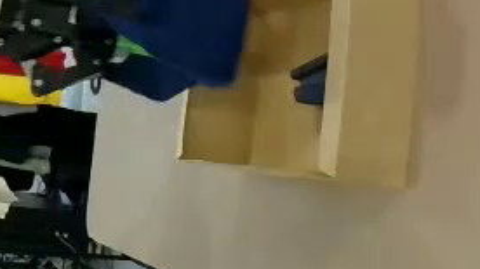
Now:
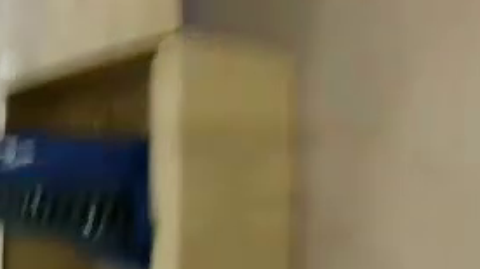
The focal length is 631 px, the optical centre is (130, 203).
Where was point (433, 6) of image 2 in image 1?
out of view
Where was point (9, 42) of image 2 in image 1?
out of view
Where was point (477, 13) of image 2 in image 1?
out of view
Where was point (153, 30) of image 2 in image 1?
out of view
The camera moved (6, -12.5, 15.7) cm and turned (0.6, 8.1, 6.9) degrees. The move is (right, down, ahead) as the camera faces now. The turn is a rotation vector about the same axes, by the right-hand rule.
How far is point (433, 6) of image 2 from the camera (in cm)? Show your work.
In image 1: out of view, so can't triangulate
Depth by eye ~ 27.0 cm
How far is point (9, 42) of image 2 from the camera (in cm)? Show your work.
In image 1: out of view, so can't triangulate
Depth by eye ~ 48.3 cm
